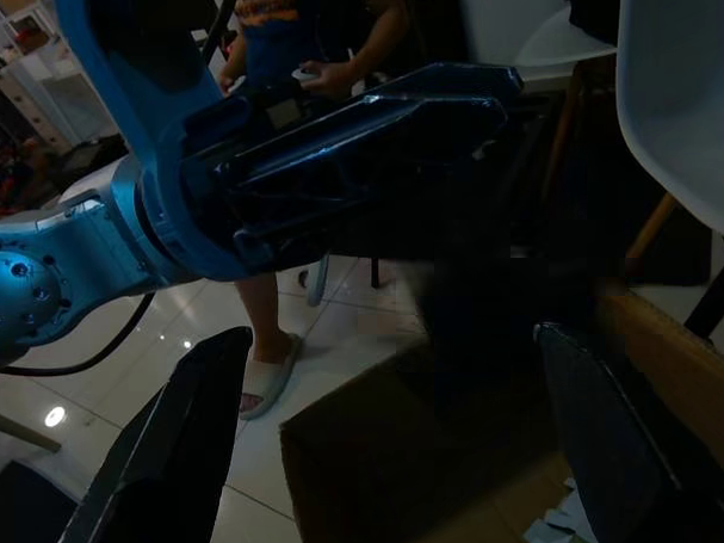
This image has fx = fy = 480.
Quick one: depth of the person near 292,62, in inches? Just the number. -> 39.4
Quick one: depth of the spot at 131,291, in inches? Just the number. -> 7.3
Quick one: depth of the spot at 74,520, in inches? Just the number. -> 2.5
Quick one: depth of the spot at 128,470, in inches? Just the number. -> 2.6
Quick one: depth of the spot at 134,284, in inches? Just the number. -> 7.1
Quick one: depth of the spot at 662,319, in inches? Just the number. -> 13.7
